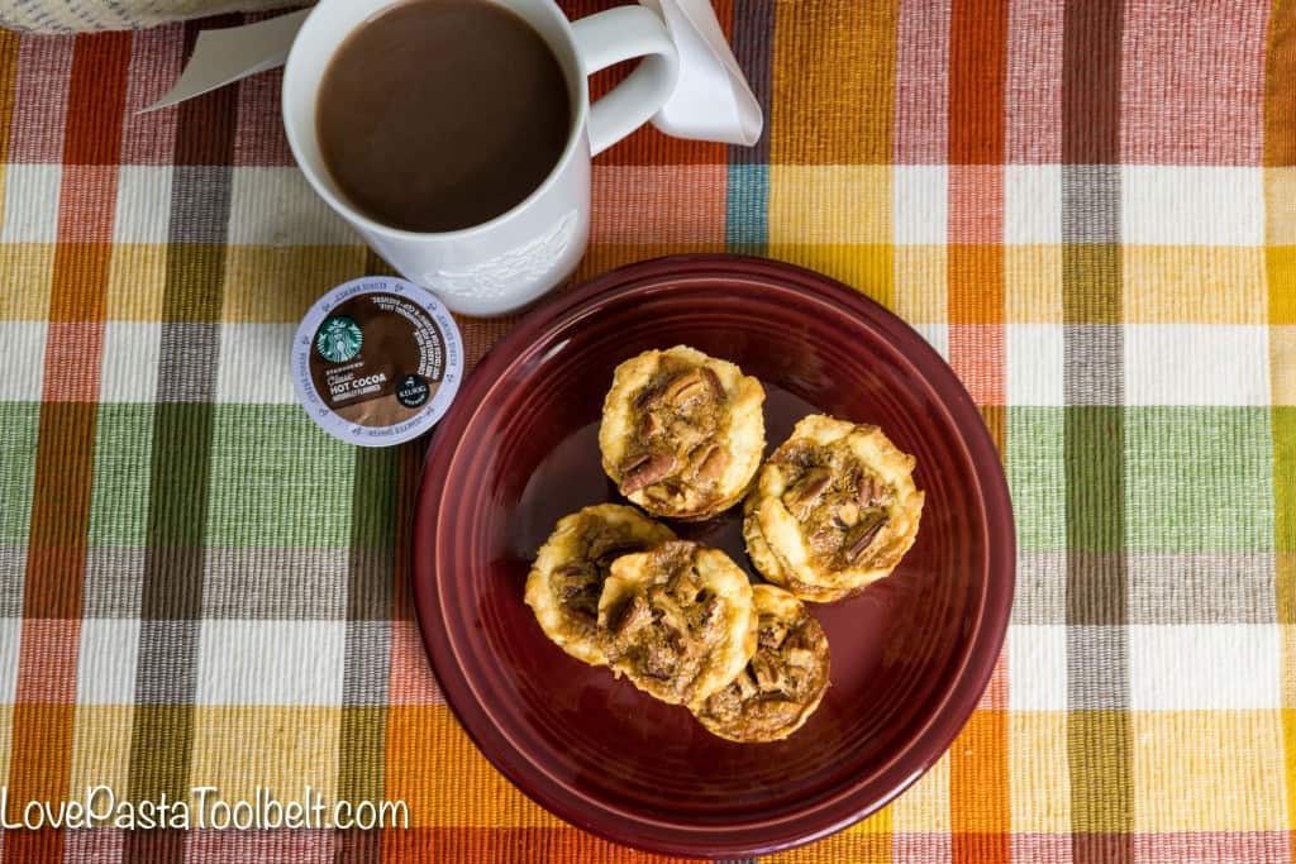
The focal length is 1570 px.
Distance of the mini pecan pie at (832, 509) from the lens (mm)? 441 mm
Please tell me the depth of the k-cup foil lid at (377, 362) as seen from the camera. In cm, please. 45.5 cm
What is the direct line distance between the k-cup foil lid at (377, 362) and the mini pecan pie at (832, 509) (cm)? 13.8 cm
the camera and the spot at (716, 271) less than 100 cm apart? yes
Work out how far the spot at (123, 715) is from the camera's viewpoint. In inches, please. 19.2 in
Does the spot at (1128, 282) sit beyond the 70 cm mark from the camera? no
